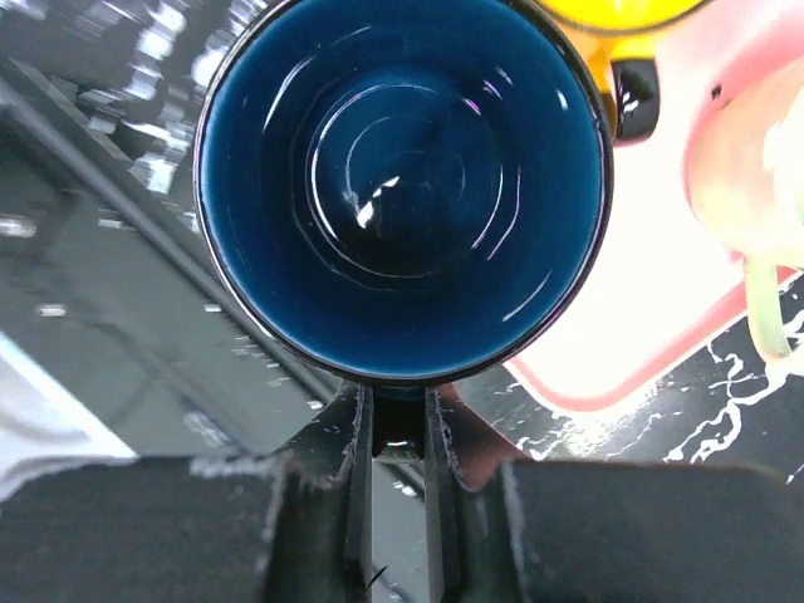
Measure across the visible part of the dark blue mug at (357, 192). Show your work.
Actual size ≈ 8.7 cm
Edges: (196, 192), (611, 192)
Size in pixels = 611 − 196 = 415 px
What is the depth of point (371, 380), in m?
0.11
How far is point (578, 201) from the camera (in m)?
0.11
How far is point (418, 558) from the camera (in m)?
0.31
